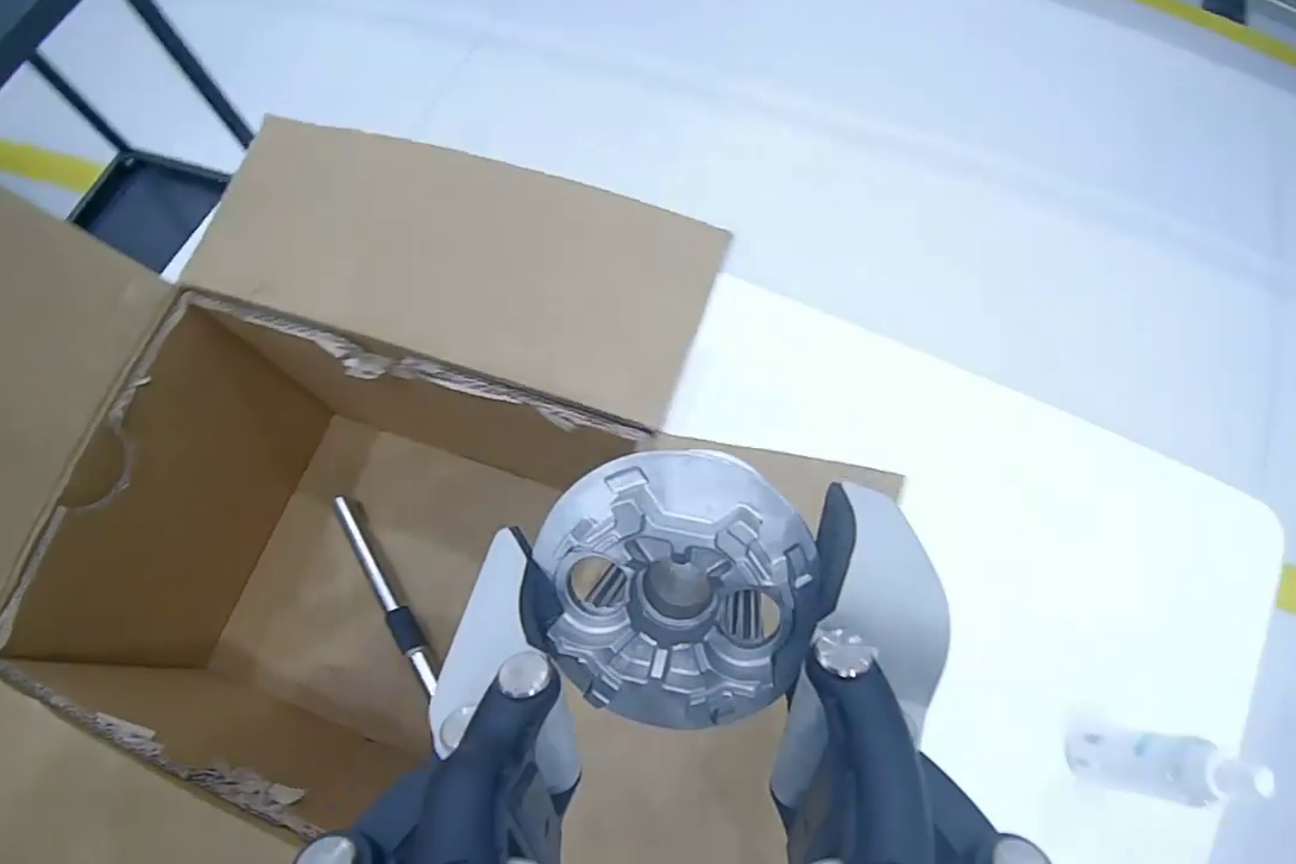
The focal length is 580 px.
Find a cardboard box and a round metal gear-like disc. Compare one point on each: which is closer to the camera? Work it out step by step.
Cardboard box: at (422, 333), depth ≈ 30.0 cm
Round metal gear-like disc: at (681, 568), depth ≈ 10.9 cm
Comparison: 10.9 < 30.0
Closer to the camera: round metal gear-like disc
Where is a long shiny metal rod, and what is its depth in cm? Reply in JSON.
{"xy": [407, 634], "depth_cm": 40.1}
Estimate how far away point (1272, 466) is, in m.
1.085
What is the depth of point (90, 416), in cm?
30.6
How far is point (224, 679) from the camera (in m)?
0.404
